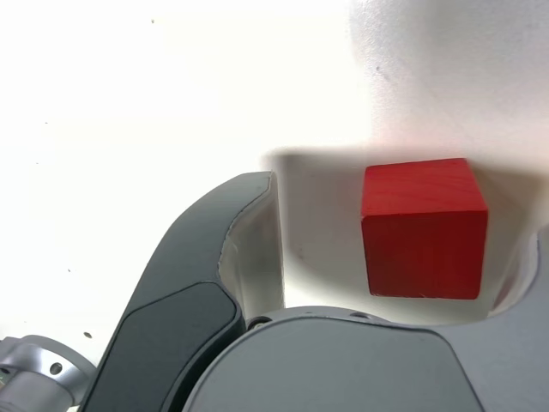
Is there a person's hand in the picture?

No, there isn't.

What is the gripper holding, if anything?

Nothing appears to be firmly gripped.

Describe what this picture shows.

A grey robot gripper is open over a bright white surface, with a red cube between its fingers.

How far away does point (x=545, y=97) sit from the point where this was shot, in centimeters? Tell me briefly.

About 11.7 centimeters from the camera.

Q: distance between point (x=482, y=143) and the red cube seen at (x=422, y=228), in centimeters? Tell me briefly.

Around 4.9 centimeters.

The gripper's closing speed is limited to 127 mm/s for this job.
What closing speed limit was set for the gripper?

The gripper's closing speed is limited to 127 mm/s.

